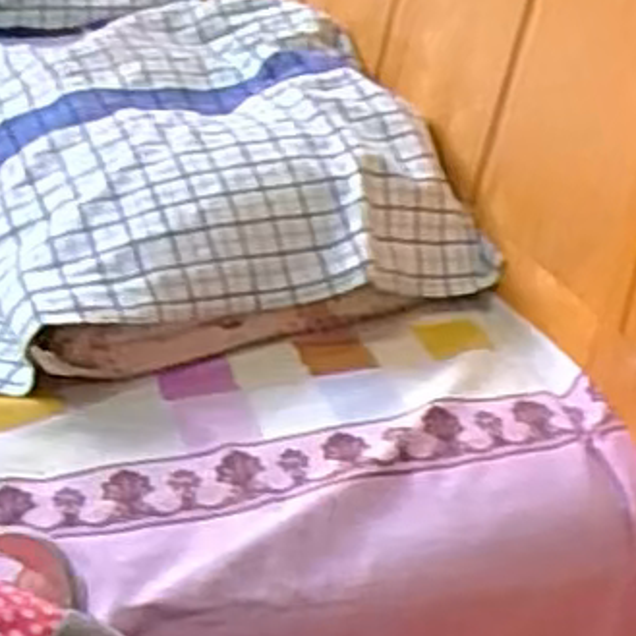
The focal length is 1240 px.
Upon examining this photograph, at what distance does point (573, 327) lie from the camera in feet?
2.83

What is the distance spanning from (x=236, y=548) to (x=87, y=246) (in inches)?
10.23

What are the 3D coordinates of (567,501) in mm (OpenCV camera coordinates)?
(156, 115, 774)

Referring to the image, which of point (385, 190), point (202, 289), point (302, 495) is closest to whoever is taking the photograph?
point (302, 495)

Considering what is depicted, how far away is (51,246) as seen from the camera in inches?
33.69

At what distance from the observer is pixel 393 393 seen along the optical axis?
2.699 feet

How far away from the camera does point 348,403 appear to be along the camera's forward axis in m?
0.81

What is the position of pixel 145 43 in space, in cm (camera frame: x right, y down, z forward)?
(-15.6, -25.0, 112.2)

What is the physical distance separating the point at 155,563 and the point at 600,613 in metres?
0.27

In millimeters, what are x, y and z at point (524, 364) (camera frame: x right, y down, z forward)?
(146, 33, 872)

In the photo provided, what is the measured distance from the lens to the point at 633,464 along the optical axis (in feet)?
2.67

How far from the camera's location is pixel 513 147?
932mm

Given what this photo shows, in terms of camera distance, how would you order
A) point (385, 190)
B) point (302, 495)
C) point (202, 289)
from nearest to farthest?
point (302, 495)
point (202, 289)
point (385, 190)

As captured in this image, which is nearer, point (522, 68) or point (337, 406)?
point (337, 406)

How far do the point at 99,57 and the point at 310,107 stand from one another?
22.5 cm

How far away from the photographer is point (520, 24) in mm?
927

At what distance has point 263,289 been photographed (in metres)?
0.86

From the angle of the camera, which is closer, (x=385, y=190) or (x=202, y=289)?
(x=202, y=289)

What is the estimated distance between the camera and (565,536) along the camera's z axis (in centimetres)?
75.5

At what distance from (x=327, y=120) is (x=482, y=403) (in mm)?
271

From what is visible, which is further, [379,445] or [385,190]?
[385,190]

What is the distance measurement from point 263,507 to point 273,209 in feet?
0.79

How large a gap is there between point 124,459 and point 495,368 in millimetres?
267
